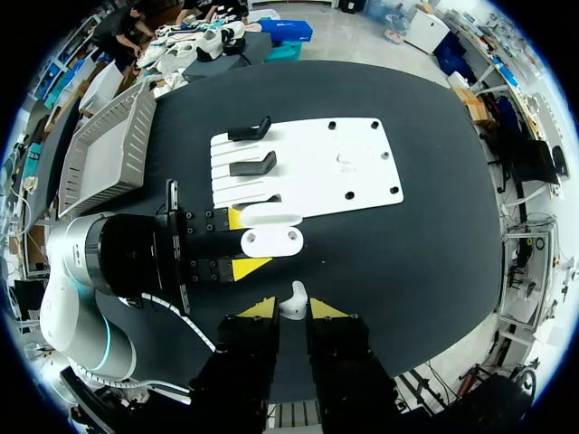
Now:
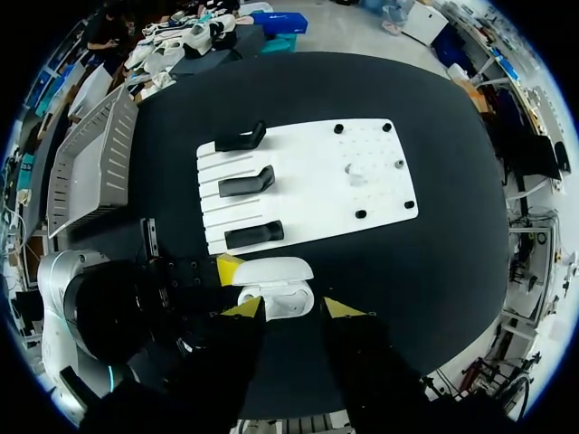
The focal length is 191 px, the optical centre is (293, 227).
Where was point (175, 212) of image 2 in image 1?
[188, 191]
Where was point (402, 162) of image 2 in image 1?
[387, 154]
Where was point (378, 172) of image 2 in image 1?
[366, 161]
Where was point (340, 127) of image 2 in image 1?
[333, 123]
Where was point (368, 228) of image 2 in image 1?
[356, 209]
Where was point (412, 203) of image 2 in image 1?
[396, 189]
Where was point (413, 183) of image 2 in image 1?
[399, 173]
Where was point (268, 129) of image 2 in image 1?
[272, 124]
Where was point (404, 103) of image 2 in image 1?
[393, 105]
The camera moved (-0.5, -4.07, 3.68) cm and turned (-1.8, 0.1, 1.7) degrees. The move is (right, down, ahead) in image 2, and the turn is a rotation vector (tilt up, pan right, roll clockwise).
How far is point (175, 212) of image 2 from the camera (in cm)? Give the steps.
Match in image 1: (188, 191)
Lens distortion: too large to triangulate
Estimated depth ≈ 23.8 cm
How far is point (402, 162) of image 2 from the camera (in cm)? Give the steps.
Match in image 1: (387, 154)
Lens distortion: too large to triangulate
Estimated depth ≈ 22.9 cm
